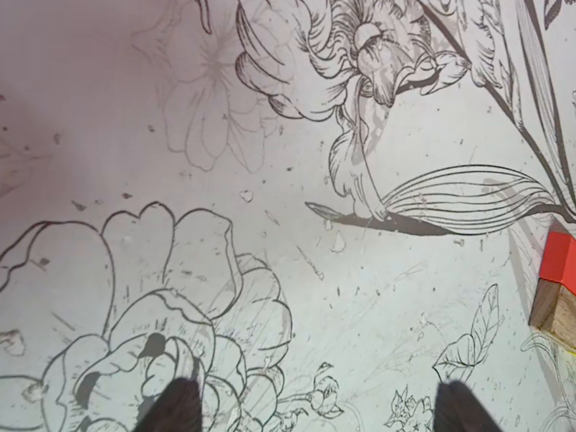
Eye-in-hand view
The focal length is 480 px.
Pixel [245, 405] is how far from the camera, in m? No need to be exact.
0.17 metres from the camera.
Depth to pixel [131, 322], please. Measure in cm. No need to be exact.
14 centimetres.
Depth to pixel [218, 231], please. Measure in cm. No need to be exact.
The depth is 16 centimetres.
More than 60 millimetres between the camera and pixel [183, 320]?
Yes
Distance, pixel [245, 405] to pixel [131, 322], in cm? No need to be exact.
Around 5 centimetres.
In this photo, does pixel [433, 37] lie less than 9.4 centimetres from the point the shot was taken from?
No
